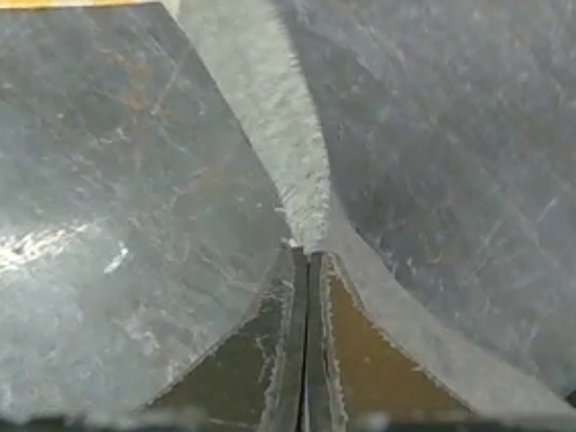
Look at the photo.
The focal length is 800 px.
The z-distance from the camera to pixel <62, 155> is 19.7 inches.
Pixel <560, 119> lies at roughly 21.2 inches from the camera.
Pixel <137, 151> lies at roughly 19.9 inches from the camera.
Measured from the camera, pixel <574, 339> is 19.8 inches away.
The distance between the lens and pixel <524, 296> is 19.9 inches.
